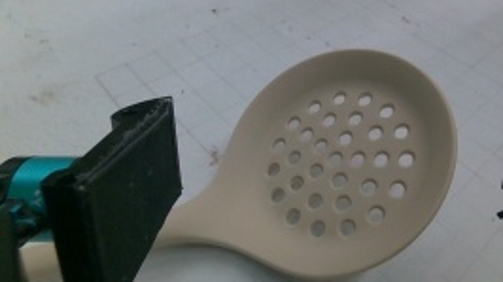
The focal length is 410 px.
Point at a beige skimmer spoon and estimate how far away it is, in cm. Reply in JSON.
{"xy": [322, 199], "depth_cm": 17.8}
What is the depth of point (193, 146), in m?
0.21
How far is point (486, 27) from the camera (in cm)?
32.1
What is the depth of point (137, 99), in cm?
23.6
